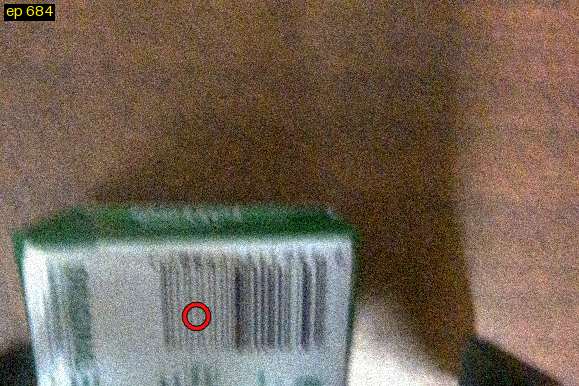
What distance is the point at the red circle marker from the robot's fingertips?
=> Estimated at 3 centimeters.
